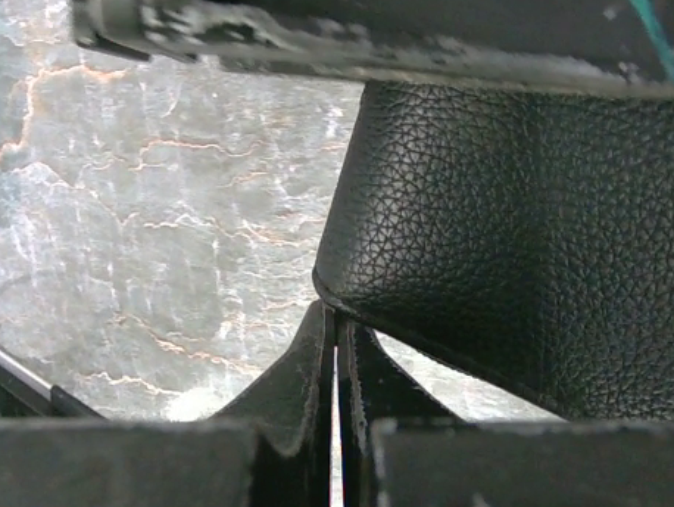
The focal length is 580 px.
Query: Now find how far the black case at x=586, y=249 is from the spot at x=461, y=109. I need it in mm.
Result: 34 mm
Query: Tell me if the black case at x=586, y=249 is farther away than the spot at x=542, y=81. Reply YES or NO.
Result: YES
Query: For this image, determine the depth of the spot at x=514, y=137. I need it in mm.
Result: 103 mm
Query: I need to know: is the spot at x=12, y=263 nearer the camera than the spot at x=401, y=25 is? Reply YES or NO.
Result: NO
